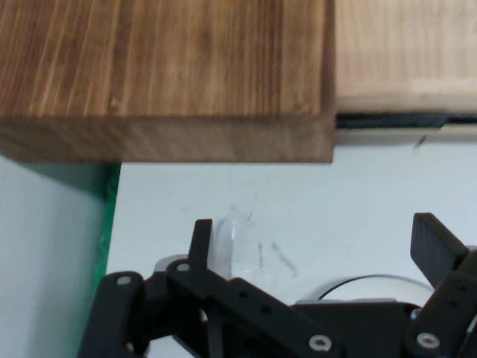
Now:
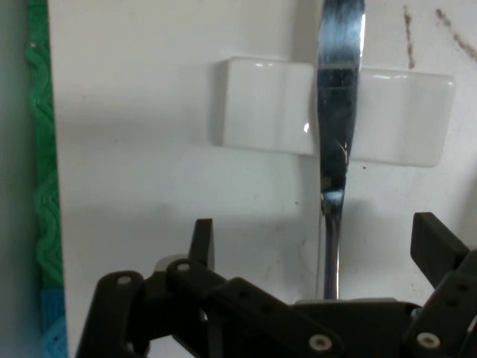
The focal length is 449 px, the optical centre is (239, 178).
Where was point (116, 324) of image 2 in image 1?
on the gripper
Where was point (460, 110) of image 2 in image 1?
[283, 285]
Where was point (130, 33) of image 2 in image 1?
[143, 241]
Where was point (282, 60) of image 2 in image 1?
hidden
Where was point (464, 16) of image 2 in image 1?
[285, 243]
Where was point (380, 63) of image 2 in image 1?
[248, 261]
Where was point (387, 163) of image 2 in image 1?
hidden
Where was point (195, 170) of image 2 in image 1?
hidden
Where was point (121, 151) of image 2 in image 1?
hidden
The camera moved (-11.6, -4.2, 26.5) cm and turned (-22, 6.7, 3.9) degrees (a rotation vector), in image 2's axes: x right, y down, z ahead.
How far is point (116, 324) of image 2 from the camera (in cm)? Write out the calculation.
Match in image 1: it moves with the camera, so can't triangulate
Estimated depth ≈ 10.8 cm
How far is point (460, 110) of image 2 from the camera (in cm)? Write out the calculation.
Match in image 1: (283, 285)
Lens distortion: small
Corrected for the turn = (283, 285) rotated by (22, -6.7, -3.9) degrees = (231, 109)
Disparity in x = 231 - 460 = -229 px
Pixels from centre = 231 - 239 = -8 px
Depth = (focal length * move right - pixels from centre * move ahead) / disparity = (449 * (-11.6) - (-8) * 26.5) / (-229) = (-5208.4 - (-212)) / (-229) = -4996.4 / (-229) = 21.8 cm
